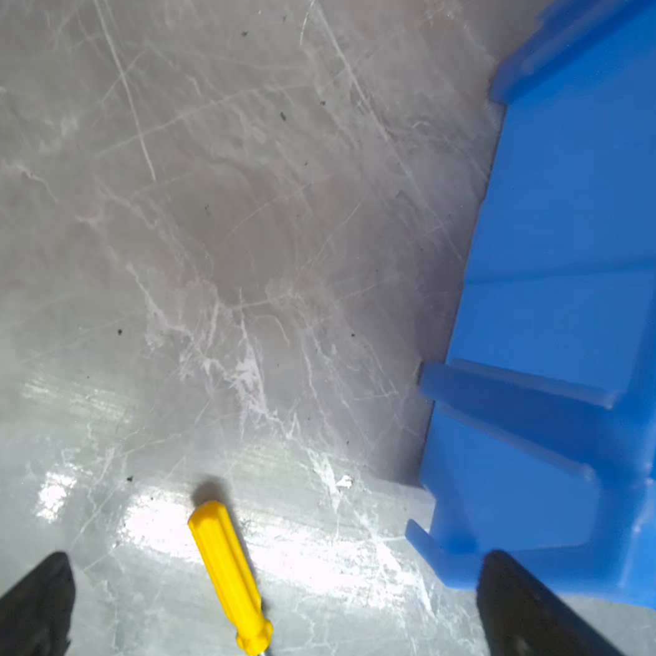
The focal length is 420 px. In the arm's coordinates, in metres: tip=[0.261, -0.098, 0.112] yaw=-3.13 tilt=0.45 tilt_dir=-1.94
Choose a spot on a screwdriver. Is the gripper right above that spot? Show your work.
Screwdriver: pixel (209, 522)
Where the gripper would land: (240, 443)
Error right in the image ≈ -0.015 m
Error up in the image ≈ -0.029 m
Image right, in the arm's axes = (cos(yaw), sin(yaw)) = (cos(-3.13), sin(-3.13)) = (-1.000, -0.012)
Image up, in the arm's axes = (-sin(yaw), cos(yaw)) = (0.012, -1.000)
Move = error right * image right + error up * image up = -0.015 * (-1.000, -0.012) + (-0.029) * (0.012, -1.000) = (0.015, 0.029) m
Target = tip + move = (0.261, -0.098) + (0.015, 0.029) = (0.276, -0.069) m
Distance to move = sqrt(0.015^2 + 0.029^2) = 0.033 m
Lined up (within 0.02 m)? 0.033 >= 0.02, so no
